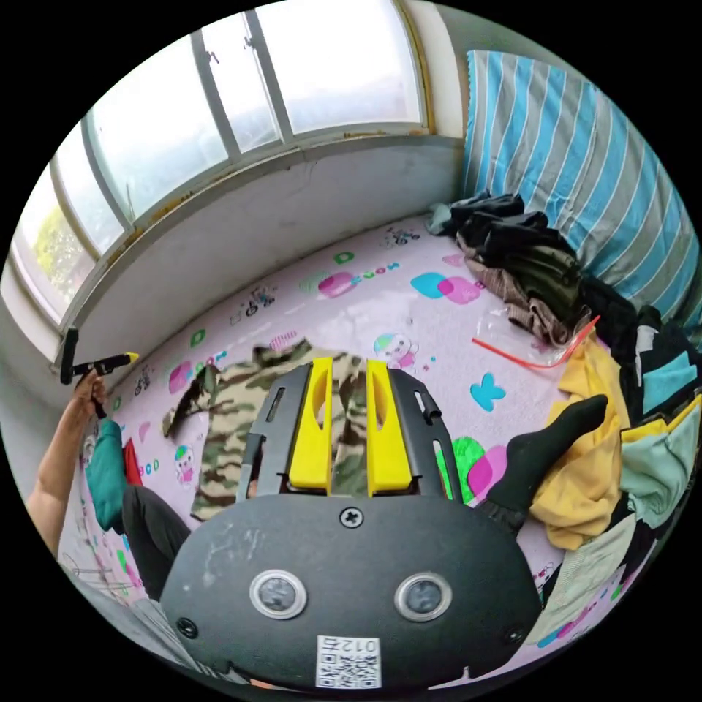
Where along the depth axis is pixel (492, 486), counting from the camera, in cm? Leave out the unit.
38.4

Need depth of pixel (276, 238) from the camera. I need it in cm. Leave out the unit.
88.4

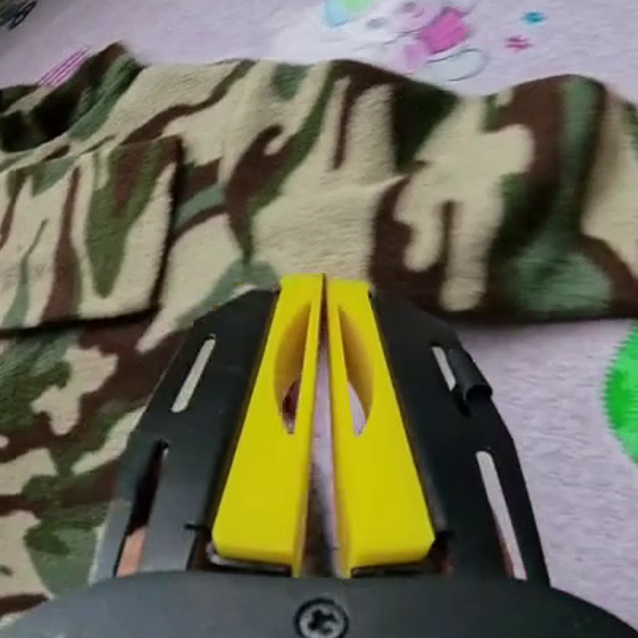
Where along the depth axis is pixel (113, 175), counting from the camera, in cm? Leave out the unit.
34.1

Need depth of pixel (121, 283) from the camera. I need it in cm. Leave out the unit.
31.4

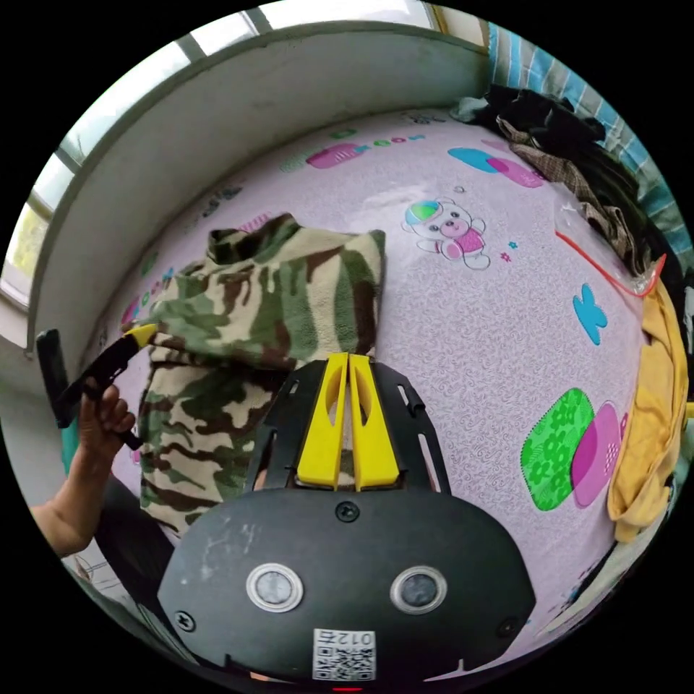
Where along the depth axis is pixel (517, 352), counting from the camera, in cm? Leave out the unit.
20.9

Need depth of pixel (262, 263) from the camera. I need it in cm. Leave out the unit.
30.9

